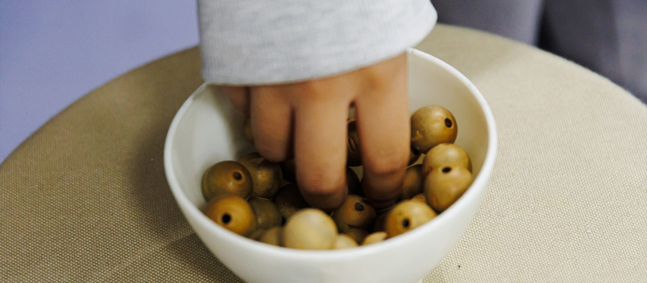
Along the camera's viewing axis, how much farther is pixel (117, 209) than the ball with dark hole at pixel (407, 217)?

0.073 meters

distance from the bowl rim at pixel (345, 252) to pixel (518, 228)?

0.117 meters

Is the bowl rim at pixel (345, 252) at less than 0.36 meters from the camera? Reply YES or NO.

YES

